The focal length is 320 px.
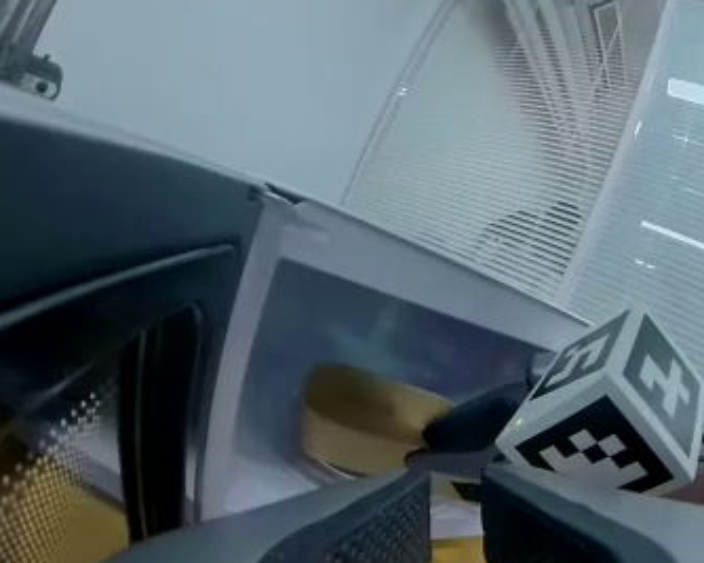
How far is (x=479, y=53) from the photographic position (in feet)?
3.966

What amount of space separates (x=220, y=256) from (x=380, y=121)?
1.614 metres

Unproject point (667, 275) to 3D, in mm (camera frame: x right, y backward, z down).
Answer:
(802, -564, -39)

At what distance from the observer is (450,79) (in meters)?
1.302

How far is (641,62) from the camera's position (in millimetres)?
678

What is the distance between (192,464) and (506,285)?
20.8cm

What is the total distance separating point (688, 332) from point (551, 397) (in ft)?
2.771

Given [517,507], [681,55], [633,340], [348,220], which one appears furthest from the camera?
[681,55]

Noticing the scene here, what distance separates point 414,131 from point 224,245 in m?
1.467

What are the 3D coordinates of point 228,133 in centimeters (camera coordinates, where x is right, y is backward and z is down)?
(-53.2, -132.3, -60.7)

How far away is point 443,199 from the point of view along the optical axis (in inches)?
46.67

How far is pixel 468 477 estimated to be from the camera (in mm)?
186

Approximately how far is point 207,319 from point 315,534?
90 millimetres

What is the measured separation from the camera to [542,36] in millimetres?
987

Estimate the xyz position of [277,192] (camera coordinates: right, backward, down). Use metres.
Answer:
(-0.035, -0.151, -0.040)

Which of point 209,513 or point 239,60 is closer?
point 209,513

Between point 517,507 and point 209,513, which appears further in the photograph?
point 209,513

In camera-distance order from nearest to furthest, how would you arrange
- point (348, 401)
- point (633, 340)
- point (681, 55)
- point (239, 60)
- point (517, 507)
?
point (517, 507), point (633, 340), point (348, 401), point (681, 55), point (239, 60)

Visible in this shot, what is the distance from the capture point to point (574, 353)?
0.129 m

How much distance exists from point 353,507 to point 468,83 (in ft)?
5.074

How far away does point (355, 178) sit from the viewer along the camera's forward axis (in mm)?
1575

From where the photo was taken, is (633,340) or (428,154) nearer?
(633,340)

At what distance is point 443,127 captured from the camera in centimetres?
126.4
